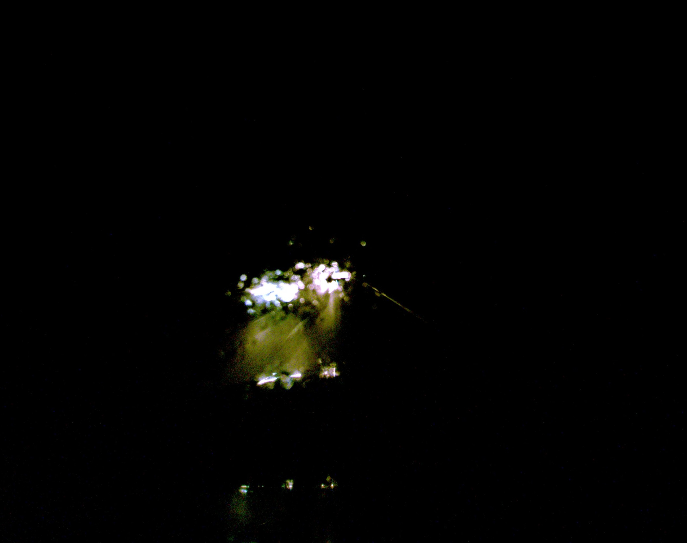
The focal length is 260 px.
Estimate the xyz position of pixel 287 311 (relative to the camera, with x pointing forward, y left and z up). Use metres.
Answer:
(11.89, 2.80, -1.88)

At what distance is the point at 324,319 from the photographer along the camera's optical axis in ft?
26.7

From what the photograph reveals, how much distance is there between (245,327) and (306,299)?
5.06m

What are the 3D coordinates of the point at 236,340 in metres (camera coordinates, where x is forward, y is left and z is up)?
(5.84, 2.55, -1.59)

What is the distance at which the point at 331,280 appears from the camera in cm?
4007

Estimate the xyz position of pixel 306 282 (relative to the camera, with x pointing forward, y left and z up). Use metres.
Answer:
(12.10, 1.96, -0.57)

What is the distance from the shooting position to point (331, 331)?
6832mm

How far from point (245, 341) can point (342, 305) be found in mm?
6420

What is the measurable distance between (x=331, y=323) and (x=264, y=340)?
86.1 inches

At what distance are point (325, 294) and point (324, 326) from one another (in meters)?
10.6

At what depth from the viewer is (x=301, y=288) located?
1226 centimetres

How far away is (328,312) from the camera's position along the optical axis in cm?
964

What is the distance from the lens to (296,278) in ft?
39.6

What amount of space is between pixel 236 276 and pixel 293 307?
113ft

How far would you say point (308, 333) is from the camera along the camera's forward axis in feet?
21.6

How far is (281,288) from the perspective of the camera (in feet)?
39.1

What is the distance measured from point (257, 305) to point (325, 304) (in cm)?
311

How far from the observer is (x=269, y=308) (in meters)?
11.7
